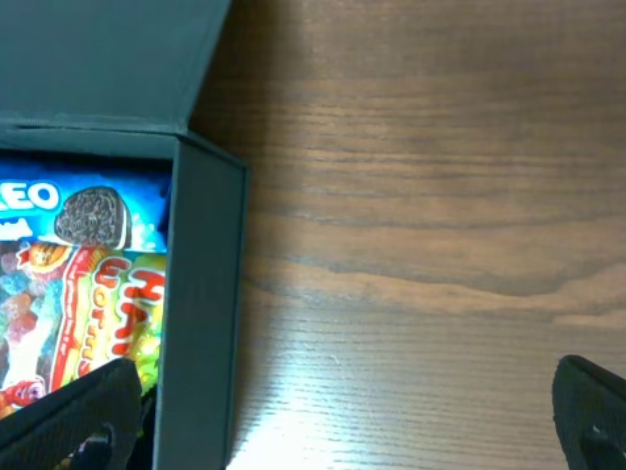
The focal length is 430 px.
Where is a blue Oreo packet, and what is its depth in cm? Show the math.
Location: (0, 196)
Endpoints: (42, 242), (48, 155)
Size in pixels = √((48 − 42)² + (242 − 155)²) = 87 px
True size ≈ 4.5 cm
Distance from the camera = focal length × true size / size in pixels = 430 × 4.5 / 87 = 22.2 cm
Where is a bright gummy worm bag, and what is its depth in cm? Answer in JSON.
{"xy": [42, 310], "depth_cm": 23.2}
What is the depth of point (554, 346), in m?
0.230
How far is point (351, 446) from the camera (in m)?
0.243
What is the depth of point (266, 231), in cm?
24.7
